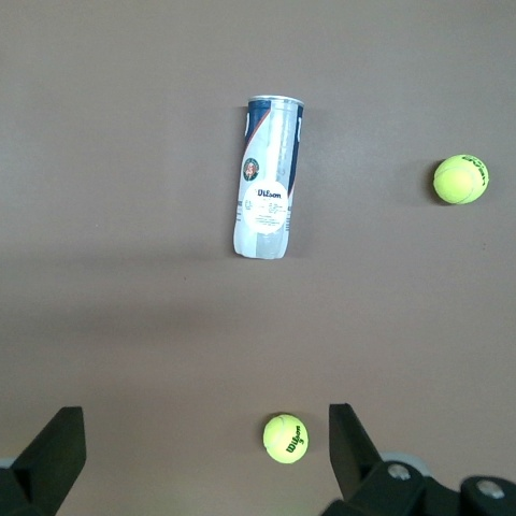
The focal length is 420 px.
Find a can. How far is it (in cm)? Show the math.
Position in the image: (273, 117)
Edge pixels: (258, 257), (276, 96)
Apparent size = sqrt((276 - 258)**2 + (257 - 96)**2) = 162 px
Actual size ~ 20.8 cm
Depth = focal length * actual size / apparent size = 420 * 20.8 / 162 = 53.9 cm
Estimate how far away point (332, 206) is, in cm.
61.4
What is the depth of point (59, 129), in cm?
60.4
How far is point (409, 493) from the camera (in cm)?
9.6
